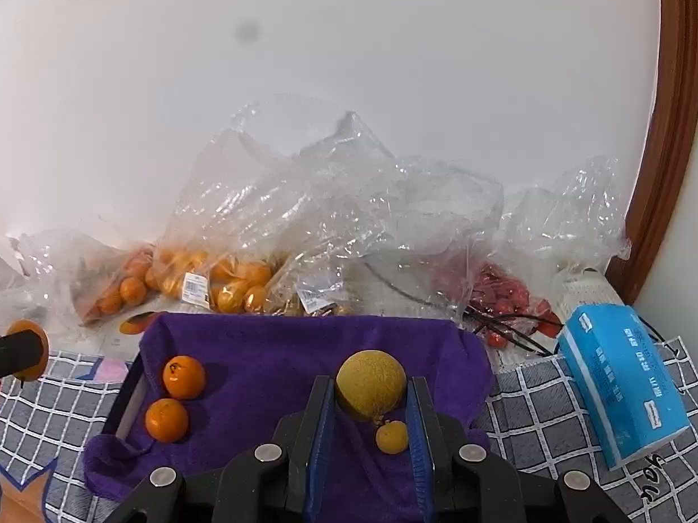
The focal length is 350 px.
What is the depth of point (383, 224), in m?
0.314
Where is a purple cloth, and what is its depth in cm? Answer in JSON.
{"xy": [261, 364], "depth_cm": 33.4}
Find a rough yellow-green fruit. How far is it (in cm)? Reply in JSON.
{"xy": [371, 382], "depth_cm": 11.2}
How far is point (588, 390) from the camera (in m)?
0.273
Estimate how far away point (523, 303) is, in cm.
36.3
